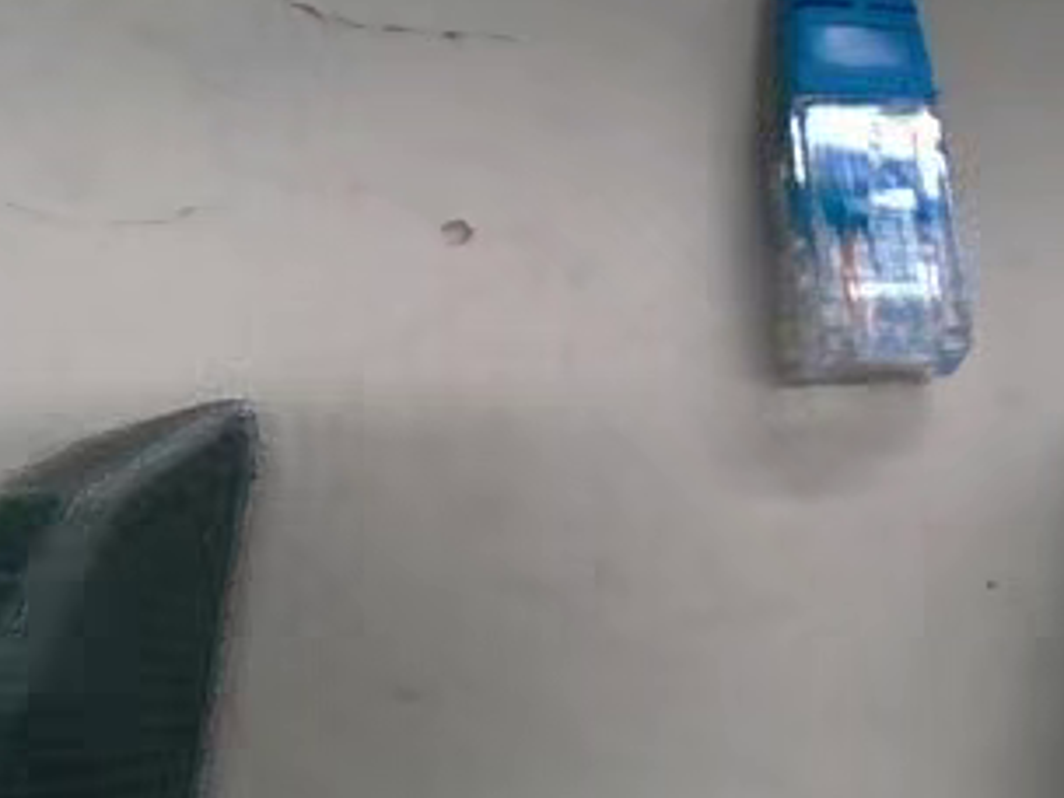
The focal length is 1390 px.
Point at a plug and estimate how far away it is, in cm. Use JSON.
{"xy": [869, 236], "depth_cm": 10.3}
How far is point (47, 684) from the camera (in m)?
0.066
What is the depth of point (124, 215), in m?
0.112
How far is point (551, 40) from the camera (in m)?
0.116
